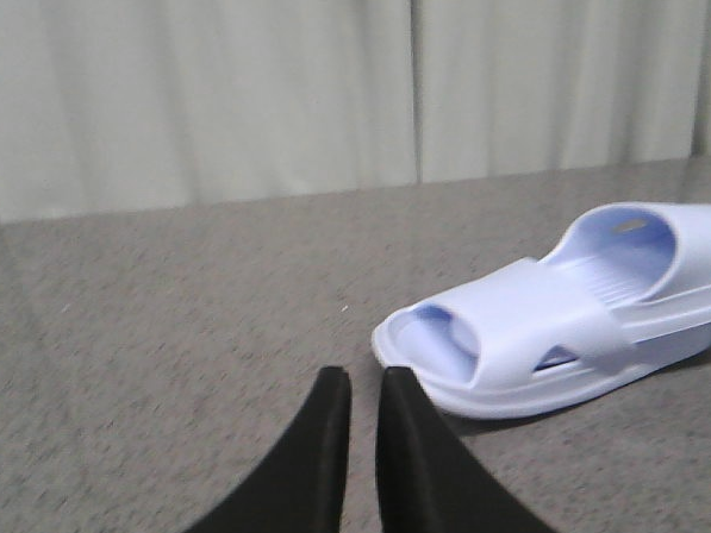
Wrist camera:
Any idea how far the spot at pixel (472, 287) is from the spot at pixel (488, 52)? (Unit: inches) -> 14.7
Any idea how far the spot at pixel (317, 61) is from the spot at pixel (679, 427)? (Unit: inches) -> 17.7
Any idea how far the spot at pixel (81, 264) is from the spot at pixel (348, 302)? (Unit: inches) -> 9.0
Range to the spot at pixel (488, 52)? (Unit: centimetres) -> 63.4
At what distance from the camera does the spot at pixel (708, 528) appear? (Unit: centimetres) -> 26.8
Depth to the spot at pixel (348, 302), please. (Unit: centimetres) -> 44.2
